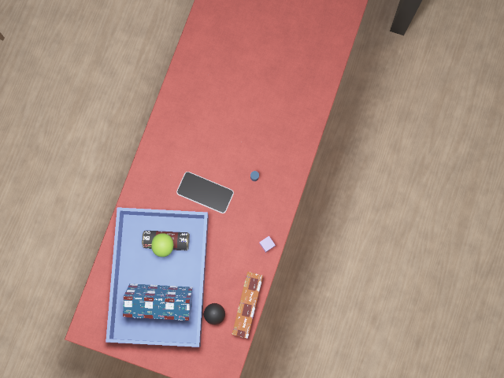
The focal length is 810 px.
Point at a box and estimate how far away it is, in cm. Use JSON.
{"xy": [157, 302], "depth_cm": 222.2}
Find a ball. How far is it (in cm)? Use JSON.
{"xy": [214, 313], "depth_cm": 227.3}
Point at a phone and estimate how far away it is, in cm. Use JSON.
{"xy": [205, 192], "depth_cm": 239.1}
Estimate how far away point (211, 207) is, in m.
2.383
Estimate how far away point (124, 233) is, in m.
2.372
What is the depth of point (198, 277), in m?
2.351
